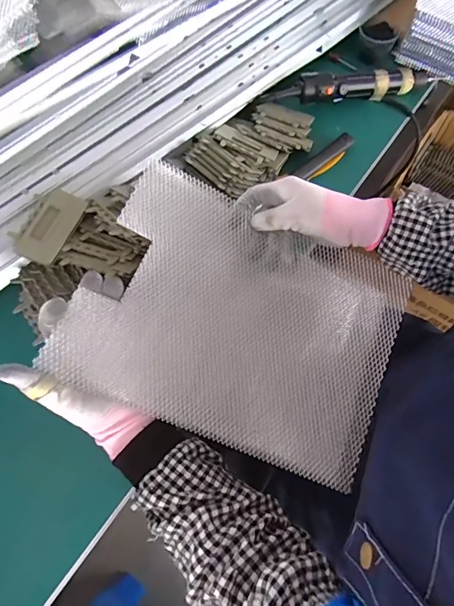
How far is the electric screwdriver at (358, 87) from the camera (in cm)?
58.0
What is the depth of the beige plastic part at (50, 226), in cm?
42.4
